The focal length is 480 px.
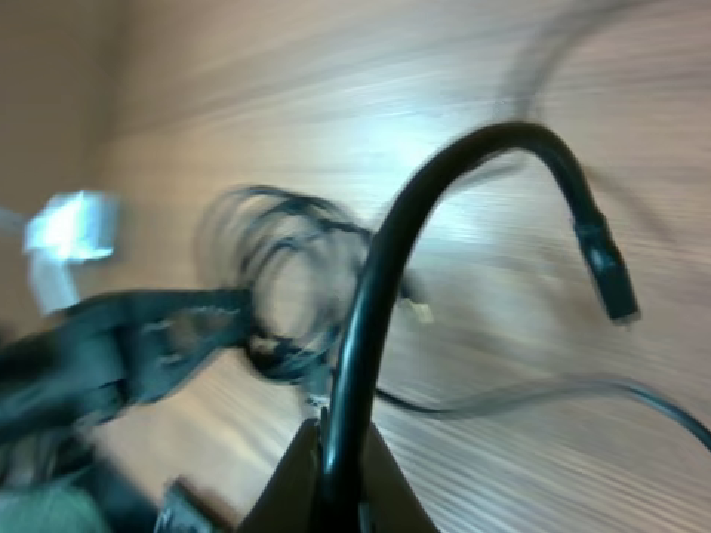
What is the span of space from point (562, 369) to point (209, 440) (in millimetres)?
431

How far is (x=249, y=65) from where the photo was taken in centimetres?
56.3

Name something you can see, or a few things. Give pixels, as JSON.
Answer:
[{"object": "small plug", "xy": [608, 282]}]

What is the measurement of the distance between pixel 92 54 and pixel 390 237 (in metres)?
0.944

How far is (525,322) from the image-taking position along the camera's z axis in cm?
34.0

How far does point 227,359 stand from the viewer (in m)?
0.562

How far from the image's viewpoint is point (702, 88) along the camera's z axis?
11.04 inches

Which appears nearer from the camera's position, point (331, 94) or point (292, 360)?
point (292, 360)

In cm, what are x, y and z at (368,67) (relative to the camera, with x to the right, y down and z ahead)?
(1.1, -18.5, 44.4)

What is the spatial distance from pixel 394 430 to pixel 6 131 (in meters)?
0.772

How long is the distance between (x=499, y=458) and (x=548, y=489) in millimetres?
36

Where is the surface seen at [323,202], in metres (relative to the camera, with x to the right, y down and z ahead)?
(-0.032, -0.063, 0.472)

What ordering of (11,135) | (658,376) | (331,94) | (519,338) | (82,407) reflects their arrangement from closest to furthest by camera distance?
(82,407) → (658,376) → (519,338) → (331,94) → (11,135)

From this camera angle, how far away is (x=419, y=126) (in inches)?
15.92

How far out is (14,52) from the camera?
737mm

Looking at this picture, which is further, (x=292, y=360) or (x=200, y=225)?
(x=200, y=225)

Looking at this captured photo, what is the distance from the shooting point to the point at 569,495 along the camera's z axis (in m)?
0.315

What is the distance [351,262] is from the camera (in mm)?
441
